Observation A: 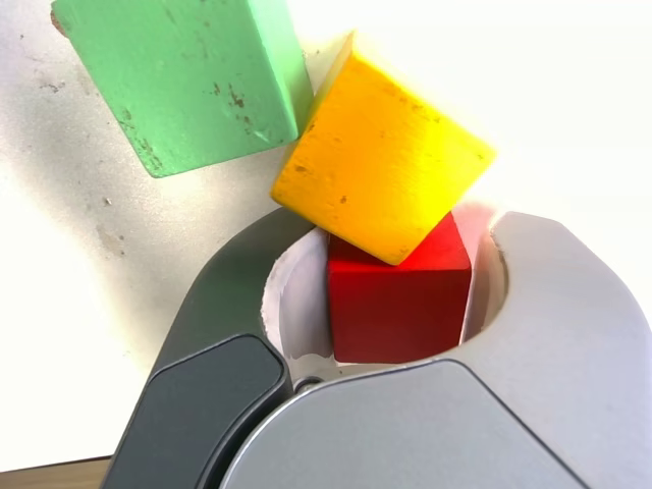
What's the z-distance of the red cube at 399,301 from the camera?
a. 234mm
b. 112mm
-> b.
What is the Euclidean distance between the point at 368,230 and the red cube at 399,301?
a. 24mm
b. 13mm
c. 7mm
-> a.
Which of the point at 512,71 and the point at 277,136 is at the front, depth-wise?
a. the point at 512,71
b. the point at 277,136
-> b.
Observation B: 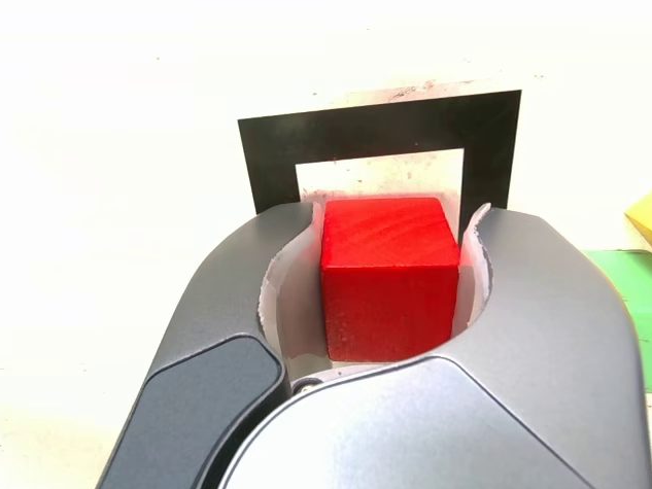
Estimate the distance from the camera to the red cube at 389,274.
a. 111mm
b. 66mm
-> a.
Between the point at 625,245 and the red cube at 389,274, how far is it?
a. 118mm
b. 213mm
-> a.
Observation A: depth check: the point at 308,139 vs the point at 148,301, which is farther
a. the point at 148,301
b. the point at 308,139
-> a.
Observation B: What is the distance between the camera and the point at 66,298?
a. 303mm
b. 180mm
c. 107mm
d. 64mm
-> b.
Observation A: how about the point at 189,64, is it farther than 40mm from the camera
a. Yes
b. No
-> a.
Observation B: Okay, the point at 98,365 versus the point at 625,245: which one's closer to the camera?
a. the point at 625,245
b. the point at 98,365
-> a.
